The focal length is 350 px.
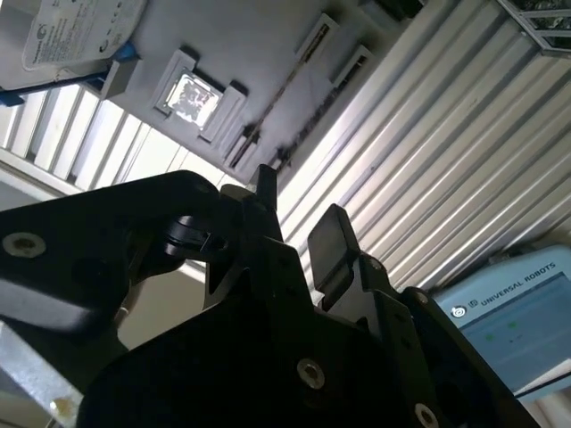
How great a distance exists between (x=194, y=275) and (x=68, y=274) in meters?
0.345

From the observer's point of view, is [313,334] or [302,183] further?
[302,183]

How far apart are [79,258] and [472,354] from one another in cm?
10.0

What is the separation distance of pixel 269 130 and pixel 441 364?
0.252m

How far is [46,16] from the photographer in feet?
0.566

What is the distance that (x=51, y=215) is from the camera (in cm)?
7.4

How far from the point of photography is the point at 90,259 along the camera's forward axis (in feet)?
0.226

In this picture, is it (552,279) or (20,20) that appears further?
(552,279)

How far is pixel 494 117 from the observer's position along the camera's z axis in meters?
0.311

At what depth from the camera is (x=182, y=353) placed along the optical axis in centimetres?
6.4

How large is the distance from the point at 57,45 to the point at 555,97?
1.235 feet

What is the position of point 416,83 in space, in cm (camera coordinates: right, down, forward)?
(11.2, -11.1, 29.9)

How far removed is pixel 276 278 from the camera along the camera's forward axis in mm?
81

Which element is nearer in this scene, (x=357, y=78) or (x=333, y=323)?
(x=333, y=323)

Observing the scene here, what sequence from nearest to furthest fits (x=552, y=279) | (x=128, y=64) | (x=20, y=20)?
1. (x=20, y=20)
2. (x=128, y=64)
3. (x=552, y=279)

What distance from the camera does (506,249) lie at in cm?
37.9

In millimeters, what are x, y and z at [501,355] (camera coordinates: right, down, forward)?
(259, 169, 417)

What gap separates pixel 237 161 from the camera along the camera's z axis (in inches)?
12.02

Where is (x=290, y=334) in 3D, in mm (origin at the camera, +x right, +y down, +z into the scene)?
(1, 24, 69)

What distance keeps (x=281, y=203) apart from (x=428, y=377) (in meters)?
0.288

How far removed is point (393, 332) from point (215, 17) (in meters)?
0.271

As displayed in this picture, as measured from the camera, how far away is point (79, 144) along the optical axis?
330mm

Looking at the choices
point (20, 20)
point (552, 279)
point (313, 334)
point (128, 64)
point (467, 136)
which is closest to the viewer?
point (313, 334)
